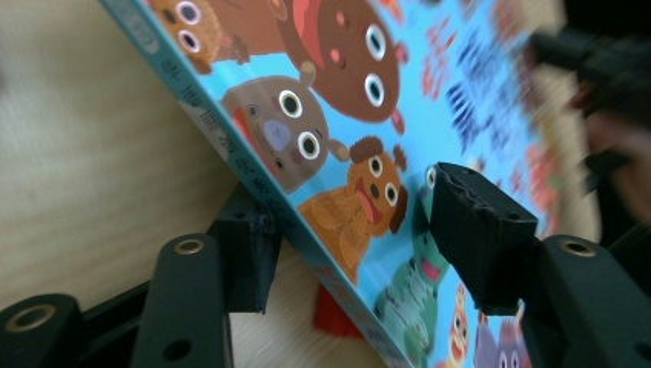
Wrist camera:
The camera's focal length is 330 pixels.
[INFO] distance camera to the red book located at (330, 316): 13 centimetres
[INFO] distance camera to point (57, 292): 8 centimetres
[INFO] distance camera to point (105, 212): 9 centimetres
